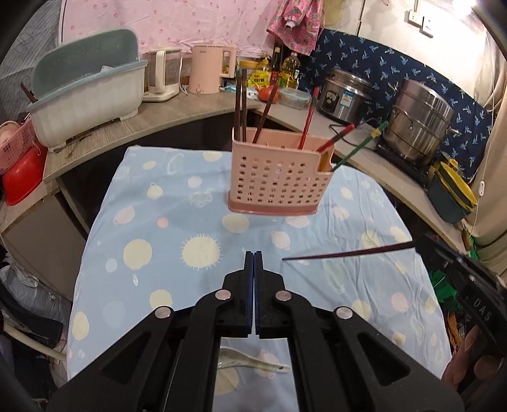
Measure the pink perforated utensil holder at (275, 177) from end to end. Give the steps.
Physical span ≈ 15.9 cm
Endpoints: (278, 215), (284, 131)
Span in pixels = √((284 − 278)² + (215 − 131)²) = 84 px
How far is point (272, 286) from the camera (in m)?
0.09
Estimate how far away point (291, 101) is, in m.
0.81
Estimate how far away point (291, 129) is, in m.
0.68
